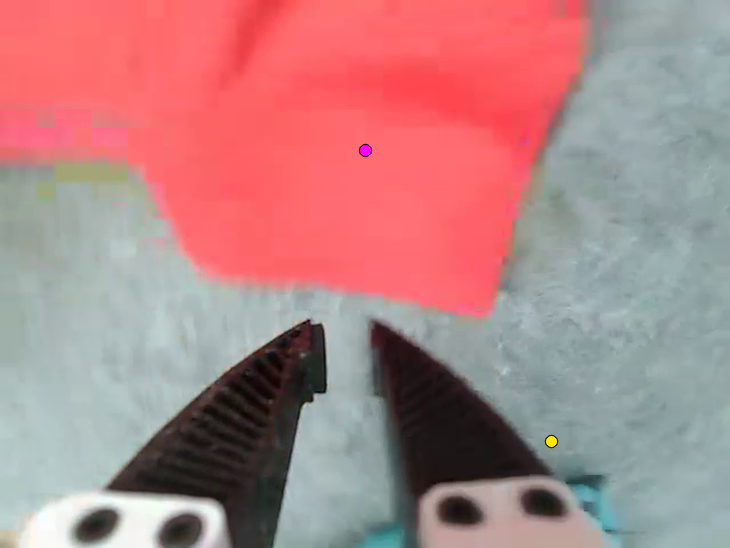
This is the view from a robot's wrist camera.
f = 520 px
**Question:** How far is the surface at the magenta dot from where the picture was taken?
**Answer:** 17.3cm

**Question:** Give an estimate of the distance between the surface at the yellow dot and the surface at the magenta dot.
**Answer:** 15.0cm

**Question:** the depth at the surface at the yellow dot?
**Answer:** 22.5cm

